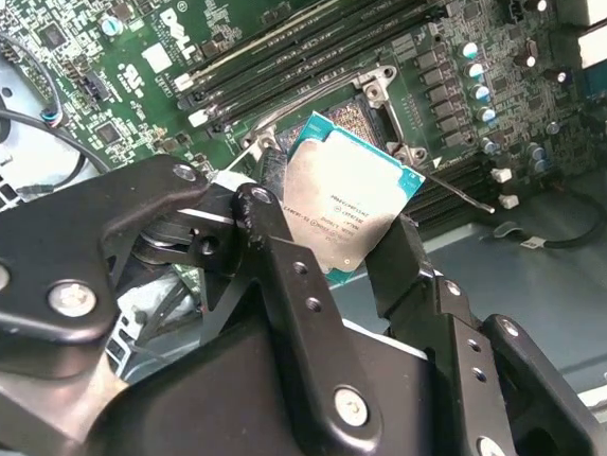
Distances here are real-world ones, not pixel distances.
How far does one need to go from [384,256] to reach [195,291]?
0.210 metres

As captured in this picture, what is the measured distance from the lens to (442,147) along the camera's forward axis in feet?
0.880

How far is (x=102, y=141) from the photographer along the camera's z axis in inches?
10.37

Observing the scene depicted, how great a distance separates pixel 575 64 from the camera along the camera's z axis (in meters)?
0.223

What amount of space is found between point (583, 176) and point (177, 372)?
29.1 cm

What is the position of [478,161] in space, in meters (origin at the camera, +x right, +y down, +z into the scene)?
(0.112, -0.043, 0.268)

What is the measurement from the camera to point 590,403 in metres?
0.163

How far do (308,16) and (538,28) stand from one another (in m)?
0.131

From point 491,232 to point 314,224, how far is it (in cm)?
18.5

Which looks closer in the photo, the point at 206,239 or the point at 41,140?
the point at 206,239

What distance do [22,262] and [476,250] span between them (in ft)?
0.872

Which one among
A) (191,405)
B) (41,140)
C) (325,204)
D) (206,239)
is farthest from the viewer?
(41,140)

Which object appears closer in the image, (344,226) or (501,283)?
(344,226)

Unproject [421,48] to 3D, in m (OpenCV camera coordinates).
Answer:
(0.068, -0.103, 0.239)

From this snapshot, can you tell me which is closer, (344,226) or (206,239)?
(206,239)

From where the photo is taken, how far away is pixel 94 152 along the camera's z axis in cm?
26.6

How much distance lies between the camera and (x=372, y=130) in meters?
0.259

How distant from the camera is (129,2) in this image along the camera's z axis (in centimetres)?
22.6

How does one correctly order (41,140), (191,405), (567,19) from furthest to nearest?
(41,140)
(567,19)
(191,405)

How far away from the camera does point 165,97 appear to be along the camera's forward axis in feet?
0.822

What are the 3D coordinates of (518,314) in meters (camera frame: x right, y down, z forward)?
(0.114, 0.046, 0.220)

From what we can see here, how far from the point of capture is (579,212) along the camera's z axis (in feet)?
0.825

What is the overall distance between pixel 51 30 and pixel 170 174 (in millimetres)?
197
